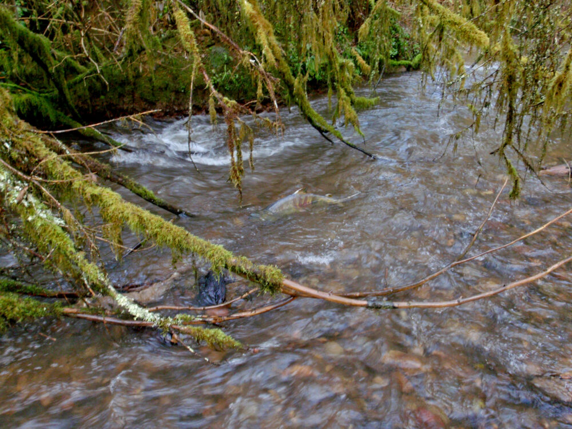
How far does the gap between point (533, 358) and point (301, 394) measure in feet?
5.66

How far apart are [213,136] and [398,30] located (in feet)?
24.1

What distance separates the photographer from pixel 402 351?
290 centimetres

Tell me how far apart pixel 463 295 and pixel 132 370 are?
2.83m

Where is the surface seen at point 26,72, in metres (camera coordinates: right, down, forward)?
(-5.03, -2.74, 7.33)

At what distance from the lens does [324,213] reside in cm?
497

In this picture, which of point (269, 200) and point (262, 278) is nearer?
point (262, 278)

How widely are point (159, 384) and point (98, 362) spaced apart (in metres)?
0.51

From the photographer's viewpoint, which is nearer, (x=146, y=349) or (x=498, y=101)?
(x=146, y=349)

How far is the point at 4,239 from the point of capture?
3168 mm

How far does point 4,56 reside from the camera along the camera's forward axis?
691 cm

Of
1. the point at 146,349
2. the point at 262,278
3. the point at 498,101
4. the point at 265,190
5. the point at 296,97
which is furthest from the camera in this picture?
the point at 265,190

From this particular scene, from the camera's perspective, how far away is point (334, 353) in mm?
2922

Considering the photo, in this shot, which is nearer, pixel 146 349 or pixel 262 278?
pixel 262 278

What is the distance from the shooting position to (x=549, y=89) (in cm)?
323

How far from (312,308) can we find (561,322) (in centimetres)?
202

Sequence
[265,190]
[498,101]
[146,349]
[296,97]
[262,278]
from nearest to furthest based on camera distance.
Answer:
1. [262,278]
2. [146,349]
3. [498,101]
4. [296,97]
5. [265,190]

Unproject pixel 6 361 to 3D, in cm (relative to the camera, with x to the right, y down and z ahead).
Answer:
(-206, 108, 279)

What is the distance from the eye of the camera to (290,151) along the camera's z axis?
24.1ft

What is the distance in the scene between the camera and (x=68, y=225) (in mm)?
2484

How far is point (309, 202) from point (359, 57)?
7.21ft

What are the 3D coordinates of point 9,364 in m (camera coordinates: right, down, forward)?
(-2.02, 1.09, 2.76)

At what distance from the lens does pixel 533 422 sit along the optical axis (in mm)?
2373
